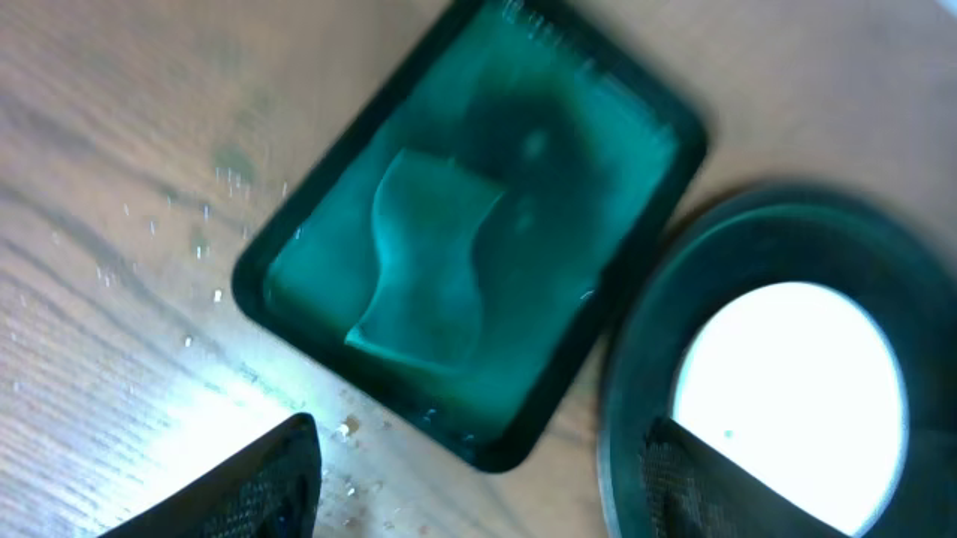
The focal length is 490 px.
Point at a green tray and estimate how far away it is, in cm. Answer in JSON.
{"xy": [446, 263], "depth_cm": 30.3}
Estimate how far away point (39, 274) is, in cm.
25.3
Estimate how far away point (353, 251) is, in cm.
29.2
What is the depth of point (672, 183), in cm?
33.5
